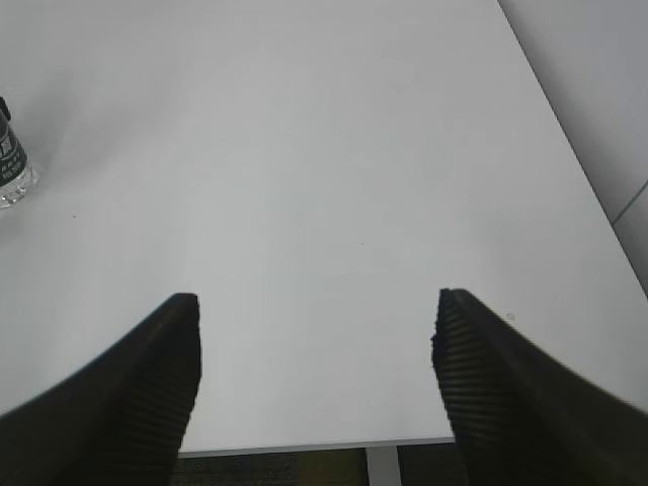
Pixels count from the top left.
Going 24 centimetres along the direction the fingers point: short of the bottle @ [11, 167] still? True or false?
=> True
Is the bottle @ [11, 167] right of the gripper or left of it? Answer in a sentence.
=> Horizontally, the bottle @ [11, 167] is offset from the gripper to the left.
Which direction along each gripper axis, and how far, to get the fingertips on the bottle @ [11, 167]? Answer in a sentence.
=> The hand-frame displacement from the fingertips to the bottle @ [11, 167] is 25.4 centimetres to the left, 5.7 centimetres down and 30.9 centimetres forward.
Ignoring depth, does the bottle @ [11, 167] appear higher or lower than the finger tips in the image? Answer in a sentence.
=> In the image, the bottle @ [11, 167] appears higher than the finger tips.
